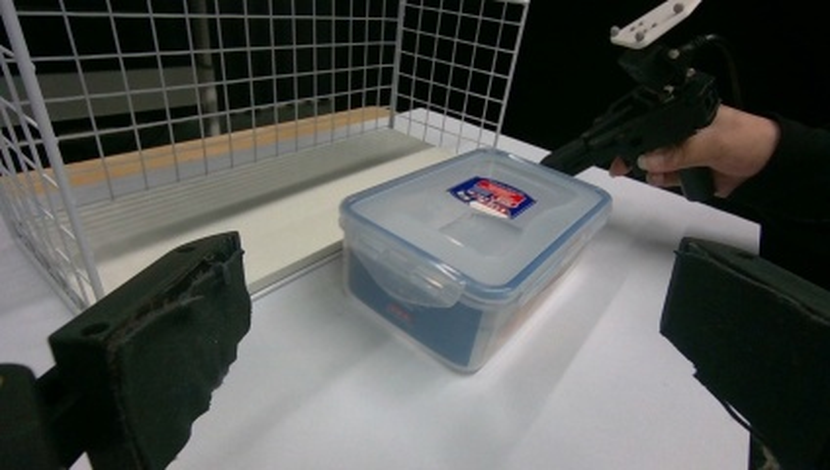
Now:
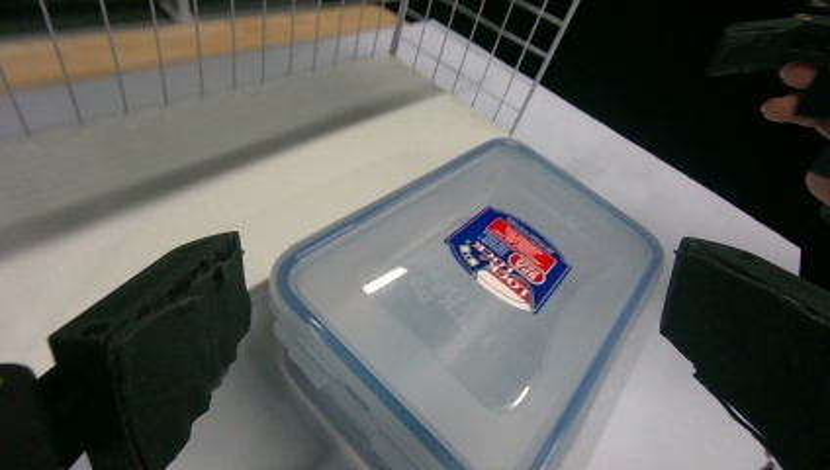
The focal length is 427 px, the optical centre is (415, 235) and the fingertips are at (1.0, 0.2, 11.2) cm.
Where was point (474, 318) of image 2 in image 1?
[471, 220]
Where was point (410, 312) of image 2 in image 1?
[429, 219]
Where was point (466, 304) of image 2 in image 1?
[464, 215]
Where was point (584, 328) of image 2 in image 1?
[548, 226]
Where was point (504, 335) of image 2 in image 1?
[491, 227]
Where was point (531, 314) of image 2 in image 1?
[509, 219]
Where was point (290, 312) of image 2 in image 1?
[355, 221]
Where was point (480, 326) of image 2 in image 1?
[475, 224]
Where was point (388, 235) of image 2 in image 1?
[408, 189]
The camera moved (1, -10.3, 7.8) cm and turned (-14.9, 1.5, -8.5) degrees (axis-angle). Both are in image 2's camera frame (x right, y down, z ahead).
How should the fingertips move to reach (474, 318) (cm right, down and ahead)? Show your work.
In image 1: (471, 220)
Lens distortion: small
Corrected for the turn = (471, 220) rotated by (14.9, -1.5, 8.5) degrees = (472, 114)
Shift in y = 114 - 318 = -204 px
Pixels from centre = 114 - 235 = -121 px
Depth = (focal length × move down - pixels from centre × move ahead) / shift = (427 × (-10.3) - (-121) × 7.8) / (-204) = (-4398.1 - (-943.8)) / (-204) = -3454.3 / (-204) = 16.9 cm
Right of the camera = (x - centre x) × depth / focal length = (474 - 415) × 16.9 / 427 = 2.3 cm
Down from the camera = (y - centre y) × depth / focal length = (318 - 235) × 16.9 / 427 = 3.3 cm
From the fingertips = (right, down, depth) - fingertips = (2.3, 3.3, 16.9) - (1.0, 0.2, 11.2) = (1.3, 3.1, 5.7) cm
Would the fingertips close on that exact spot? no
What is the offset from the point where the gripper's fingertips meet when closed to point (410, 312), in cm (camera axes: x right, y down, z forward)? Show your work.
In image 1: (429, 219)
Lens distortion: small
Corrected for the turn = (429, 219) rotated by (14.9, -1.5, 8.5) degrees = (429, 106)
Shift in y = 106 - 312 = -206 px
Pixels from centre = 106 - 235 = -129 px
Depth = (focal length × move down - pixels from centre × move ahead) / shift = (427 × (-10.3) - (-129) × 7.8) / (-206) = (-4398.1 - (-1006.2)) / (-206) = -3391.9 / (-206) = 16.5 cm
Right of the camera = (x - centre x) × depth / focal length = (410 - 415) × 16.5 / 427 = -0.2 cm
Down from the camera = (y - centre y) × depth / focal length = (312 - 235) × 16.5 / 427 = 3.0 cm
From the fingertips = (right, down, depth) - fingertips = (-0.2, 3.0, 16.5) - (1.0, 0.2, 11.2) = (-1.2, 2.8, 5.3) cm
Would the fingertips close on that exact spot? no
